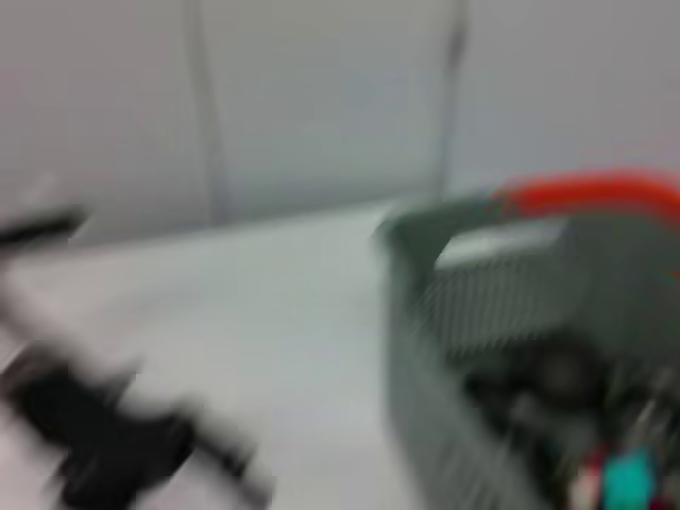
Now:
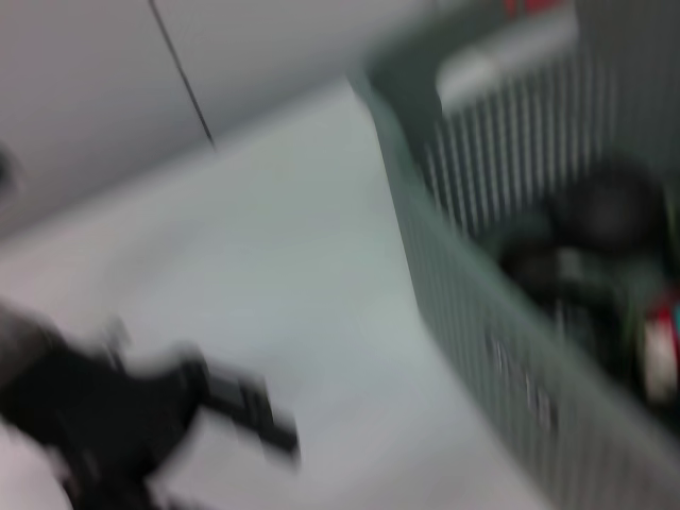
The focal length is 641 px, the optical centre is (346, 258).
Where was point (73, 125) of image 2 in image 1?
[105, 208]
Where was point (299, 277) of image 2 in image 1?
[274, 402]
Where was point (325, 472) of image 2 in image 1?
out of view
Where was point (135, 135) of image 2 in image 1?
[156, 230]
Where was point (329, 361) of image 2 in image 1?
[284, 489]
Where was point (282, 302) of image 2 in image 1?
[253, 421]
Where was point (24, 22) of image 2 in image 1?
[96, 117]
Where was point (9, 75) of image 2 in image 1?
[65, 154]
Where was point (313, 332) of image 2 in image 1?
[276, 457]
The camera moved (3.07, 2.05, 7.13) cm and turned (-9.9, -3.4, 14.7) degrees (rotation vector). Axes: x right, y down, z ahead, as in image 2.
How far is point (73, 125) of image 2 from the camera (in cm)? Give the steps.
Match in image 1: (105, 208)
Lens distortion: small
With the camera's turn undone = (105, 208) rotated by (9.9, 3.4, -14.7) degrees = (124, 156)
Shift in x = 124 − 73 = 51 px
Pixels from centre = 124 − 346 = -222 px
Depth = (focal length × move right − pixels from centre × move ahead) / shift = (641 × 3.07 − (-222) × 7.13) / 51 = (1967.87 − (-1582.86)) / 51 = 3550.73 / 51 = 69.6 cm
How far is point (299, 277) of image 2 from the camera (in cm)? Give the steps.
Match in image 1: (274, 402)
Lens distortion: small
With the camera's turn undone = (274, 402) rotated by (9.9, 3.4, -14.7) degrees = (337, 298)
Shift in x = 337 − 299 = 38 px
Pixels from centre = 337 − 346 = -9 px
Depth = (focal length × move right − pixels from centre × move ahead) / shift = (641 × 3.07 − (-9) × 7.13) / 38 = (1967.87 − (-64.17)) / 38 = 2032.04 / 38 = 53.5 cm
